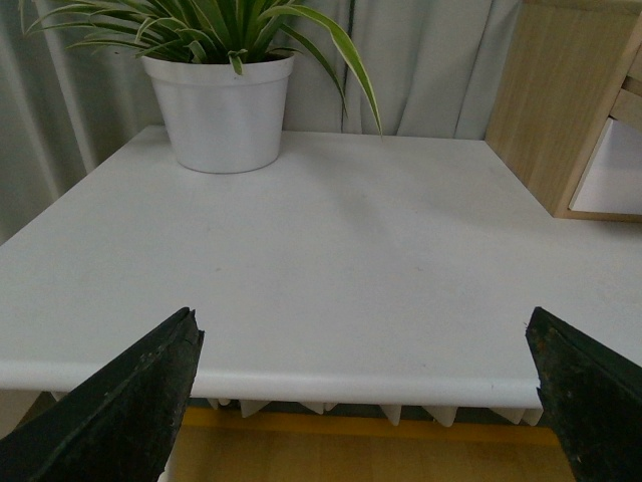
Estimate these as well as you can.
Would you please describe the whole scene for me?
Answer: A smooth white surface fills most of the view, with a leafy green plant in a white pot towards the back left and a light wooden piece of furniture at the right. Pale grey curtains hang behind it. Two dark gripper fingers reach in from the lower corners.
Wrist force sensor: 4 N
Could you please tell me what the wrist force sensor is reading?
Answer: The wrist force sensor is reading 4 N.
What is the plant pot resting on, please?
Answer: A white tabletop.
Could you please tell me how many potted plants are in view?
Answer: There is one potted plant in view.
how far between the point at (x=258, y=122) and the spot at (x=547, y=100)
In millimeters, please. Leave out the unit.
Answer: 347
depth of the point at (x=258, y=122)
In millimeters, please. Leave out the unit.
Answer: 485
